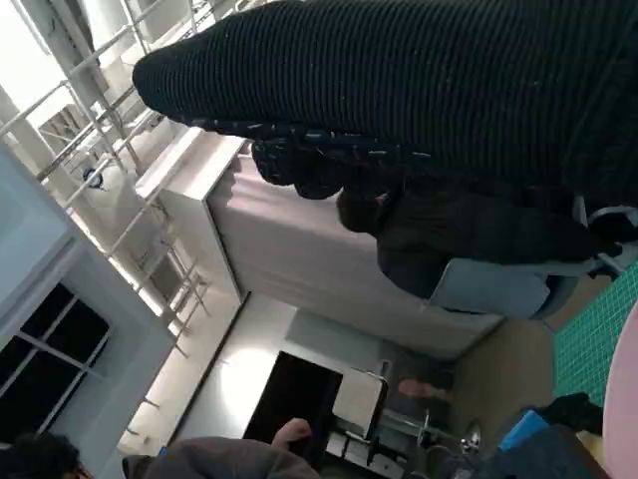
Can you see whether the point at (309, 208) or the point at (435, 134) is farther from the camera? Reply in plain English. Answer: When the point at (309, 208) and the point at (435, 134) are compared by camera distance, the farther is the point at (309, 208).
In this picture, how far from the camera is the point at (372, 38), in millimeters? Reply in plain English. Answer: From the viewpoint of this photo, the point at (372, 38) is 60 mm away.
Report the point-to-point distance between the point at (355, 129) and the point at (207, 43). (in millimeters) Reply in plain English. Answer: The real-world distance between the point at (355, 129) and the point at (207, 43) is approximately 32 mm.
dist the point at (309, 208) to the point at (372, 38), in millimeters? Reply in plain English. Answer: The distance separating the point at (309, 208) and the point at (372, 38) is roughly 2161 mm.
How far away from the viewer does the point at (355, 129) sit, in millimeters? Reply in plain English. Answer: The depth of the point at (355, 129) is 66 mm.
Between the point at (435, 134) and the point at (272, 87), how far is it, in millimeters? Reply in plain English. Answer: The distance of the point at (272, 87) from the point at (435, 134) is about 28 mm.
